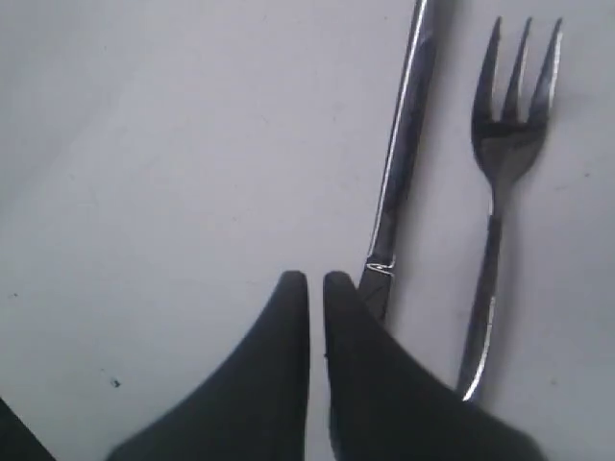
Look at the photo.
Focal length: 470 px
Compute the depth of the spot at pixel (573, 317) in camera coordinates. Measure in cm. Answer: Roughly 18 cm.
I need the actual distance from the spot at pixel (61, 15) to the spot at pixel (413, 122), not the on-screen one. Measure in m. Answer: Roughly 0.16 m.
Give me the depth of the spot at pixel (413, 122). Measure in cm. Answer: Its depth is about 18 cm.
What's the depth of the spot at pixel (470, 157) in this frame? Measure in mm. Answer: Looks like 176 mm.
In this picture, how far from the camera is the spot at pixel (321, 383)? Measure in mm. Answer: The spot at pixel (321, 383) sits about 211 mm away.
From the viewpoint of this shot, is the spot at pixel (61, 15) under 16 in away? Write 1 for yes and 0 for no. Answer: 1
